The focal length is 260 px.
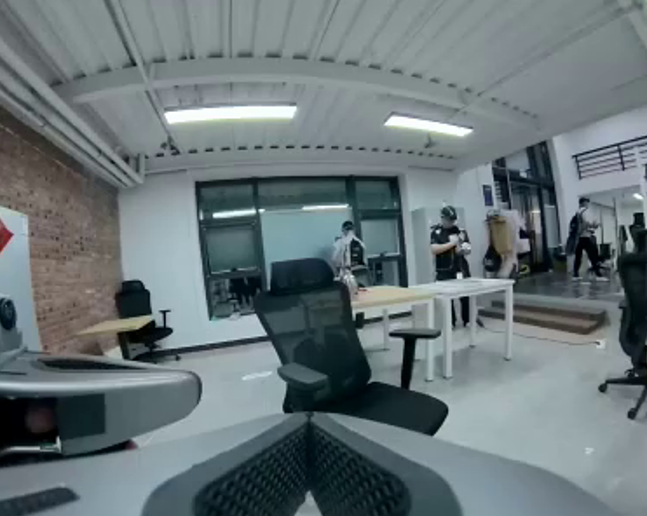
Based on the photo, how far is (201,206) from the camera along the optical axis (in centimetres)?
394.3

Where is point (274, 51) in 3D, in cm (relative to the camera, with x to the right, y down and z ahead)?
(-40.0, -180.1, 198.5)

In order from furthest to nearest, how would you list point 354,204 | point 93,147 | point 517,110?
point 354,204 → point 517,110 → point 93,147

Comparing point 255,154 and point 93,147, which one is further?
point 255,154

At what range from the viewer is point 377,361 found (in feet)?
8.753

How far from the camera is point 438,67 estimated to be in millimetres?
2291

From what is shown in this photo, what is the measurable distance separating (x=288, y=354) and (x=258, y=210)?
11.160 feet

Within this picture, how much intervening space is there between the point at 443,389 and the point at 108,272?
4.063m

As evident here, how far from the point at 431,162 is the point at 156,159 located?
4.691 m

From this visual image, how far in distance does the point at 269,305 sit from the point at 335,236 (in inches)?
134.56

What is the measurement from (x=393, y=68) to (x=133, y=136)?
10.183 feet

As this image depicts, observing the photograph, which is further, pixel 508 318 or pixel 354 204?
pixel 354 204

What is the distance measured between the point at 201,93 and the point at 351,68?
58.97 inches

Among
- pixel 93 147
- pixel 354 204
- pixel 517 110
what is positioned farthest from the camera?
pixel 354 204

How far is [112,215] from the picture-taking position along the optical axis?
3.111 metres

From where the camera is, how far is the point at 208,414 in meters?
1.846

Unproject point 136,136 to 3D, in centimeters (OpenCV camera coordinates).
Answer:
(-232.5, -159.0, 278.9)

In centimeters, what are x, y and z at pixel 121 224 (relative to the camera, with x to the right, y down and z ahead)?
(-303.0, -57.6, 337.9)

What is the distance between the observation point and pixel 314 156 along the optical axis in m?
4.141

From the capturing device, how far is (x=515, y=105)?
287.5 cm

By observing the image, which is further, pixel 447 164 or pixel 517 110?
pixel 447 164

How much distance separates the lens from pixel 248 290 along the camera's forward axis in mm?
4068

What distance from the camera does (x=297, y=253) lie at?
4316 mm
